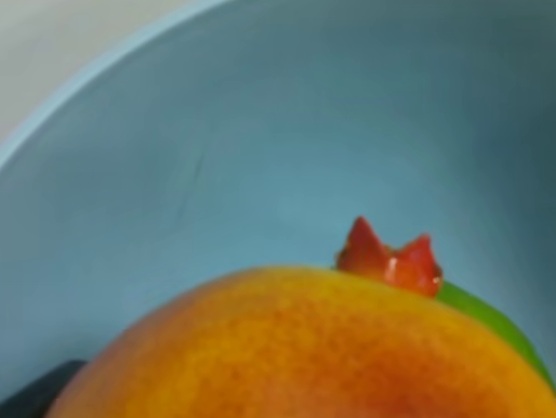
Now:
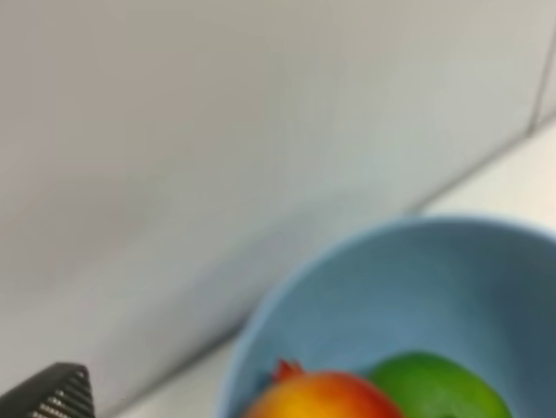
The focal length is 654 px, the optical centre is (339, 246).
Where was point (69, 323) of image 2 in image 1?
out of view
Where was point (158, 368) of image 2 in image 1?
out of view
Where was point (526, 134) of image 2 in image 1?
out of view
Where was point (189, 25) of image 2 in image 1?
out of view
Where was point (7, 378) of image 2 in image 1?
out of view
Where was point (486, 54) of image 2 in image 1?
out of view
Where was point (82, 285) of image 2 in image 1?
out of view
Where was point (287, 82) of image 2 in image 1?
out of view
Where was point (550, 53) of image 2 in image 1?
out of view
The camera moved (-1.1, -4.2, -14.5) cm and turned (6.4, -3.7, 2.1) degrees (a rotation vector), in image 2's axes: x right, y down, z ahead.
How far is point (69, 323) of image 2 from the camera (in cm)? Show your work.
In image 1: out of view, so can't triangulate
Depth by eye ≈ 29.0 cm
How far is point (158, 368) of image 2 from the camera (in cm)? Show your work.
In image 1: out of view, so can't triangulate
Depth by eye ≈ 36.3 cm
